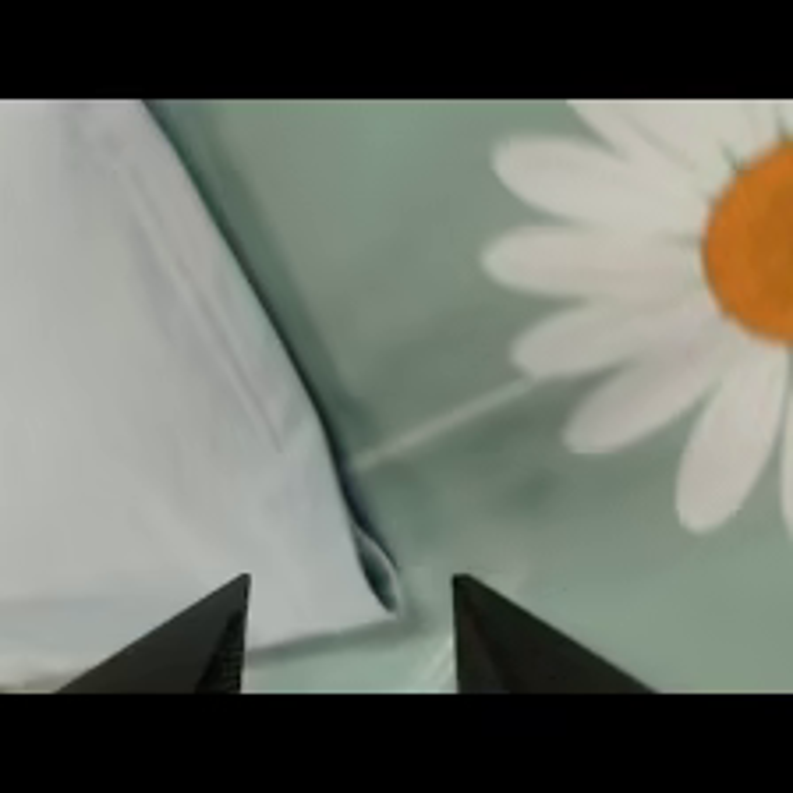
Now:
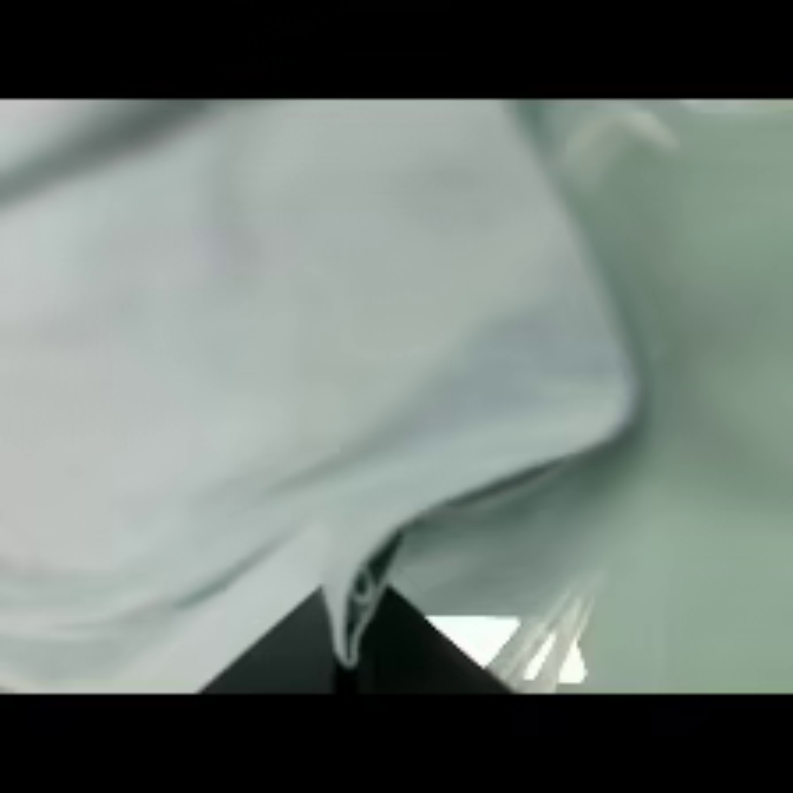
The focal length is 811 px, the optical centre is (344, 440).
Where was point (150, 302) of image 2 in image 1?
out of view
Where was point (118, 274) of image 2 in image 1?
out of view
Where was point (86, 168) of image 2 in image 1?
out of view
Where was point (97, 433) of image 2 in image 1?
out of view
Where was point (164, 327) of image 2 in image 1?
out of view
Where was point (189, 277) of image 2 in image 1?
out of view
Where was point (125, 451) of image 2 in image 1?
out of view
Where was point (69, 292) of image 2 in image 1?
out of view
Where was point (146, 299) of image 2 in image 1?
out of view
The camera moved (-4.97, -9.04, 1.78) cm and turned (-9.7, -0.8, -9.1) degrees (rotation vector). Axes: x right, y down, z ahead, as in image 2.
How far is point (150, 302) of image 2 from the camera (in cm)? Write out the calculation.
Match in image 1: out of view, so can't triangulate
Depth by eye ≈ 24.2 cm
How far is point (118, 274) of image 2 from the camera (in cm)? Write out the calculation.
Match in image 1: out of view, so can't triangulate
Depth by eye ≈ 24.4 cm
